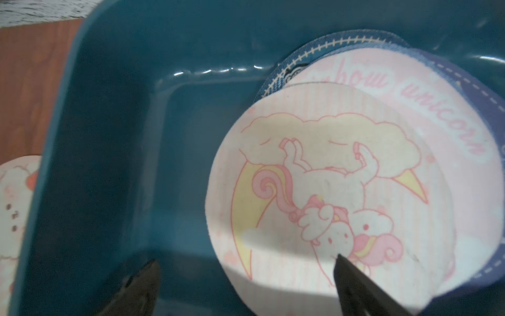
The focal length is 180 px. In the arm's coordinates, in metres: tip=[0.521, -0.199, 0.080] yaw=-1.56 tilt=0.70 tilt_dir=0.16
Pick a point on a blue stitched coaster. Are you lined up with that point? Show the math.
Blue stitched coaster: pixel (327, 43)
Spot straight below the gripper: (255, 247)
Offset right in the image ≈ 0.064 m
Offset up in the image ≈ 0.150 m
Image right, in the arm's axes = (cos(yaw), sin(yaw)) = (cos(-1.56), sin(-1.56)) = (0.011, -1.000)
Image up, in the arm's axes = (-sin(yaw), cos(yaw)) = (1.000, 0.011)
Move = offset right × image right + offset up × image up = 0.064 × (0.011, -1.000) + 0.150 × (1.000, 0.011) = (0.151, -0.062) m
Goal = tip + move = (0.521, -0.199) + (0.151, -0.062) = (0.672, -0.261) m
Distance to move = √(0.151² + (-0.062)²) = 0.163 m
Lined up (within 0.02 m)? 0.163 ≥ 0.02, so no
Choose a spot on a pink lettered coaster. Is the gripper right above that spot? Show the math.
Pink lettered coaster: pixel (450, 123)
Spot straight below the gripper: (255, 247)
Offset right in the image ≈ 0.140 m
Offset up in the image ≈ 0.080 m
Image right, in the arm's axes = (cos(yaw), sin(yaw)) = (cos(-1.56), sin(-1.56)) = (0.011, -1.000)
Image up, in the arm's axes = (-sin(yaw), cos(yaw)) = (1.000, 0.011)
Move = offset right × image right + offset up × image up = 0.140 × (0.011, -1.000) + 0.080 × (1.000, 0.011) = (0.082, -0.139) m
Goal = tip + move = (0.521, -0.199) + (0.082, -0.139) = (0.603, -0.338) m
Distance to move = √(0.082² + (-0.139)²) = 0.161 m
Lined up (within 0.02 m)? 0.161 ≥ 0.02, so no
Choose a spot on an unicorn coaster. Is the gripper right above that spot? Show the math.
Unicorn coaster: pixel (327, 191)
Spot straight below the gripper: (255, 247)
Offset right in the image ≈ 0.053 m
Offset up in the image ≈ 0.036 m
Image right, in the arm's axes = (cos(yaw), sin(yaw)) = (cos(-1.56), sin(-1.56)) = (0.011, -1.000)
Image up, in the arm's axes = (-sin(yaw), cos(yaw)) = (1.000, 0.011)
Move = offset right × image right + offset up × image up = 0.053 × (0.011, -1.000) + 0.036 × (1.000, 0.011) = (0.037, -0.053) m
Goal = tip + move = (0.521, -0.199) + (0.037, -0.053) = (0.558, -0.252) m
Distance to move = √(0.037² + (-0.053)²) = 0.065 m
Lined up (within 0.02 m)? 0.065 ≥ 0.02, so no
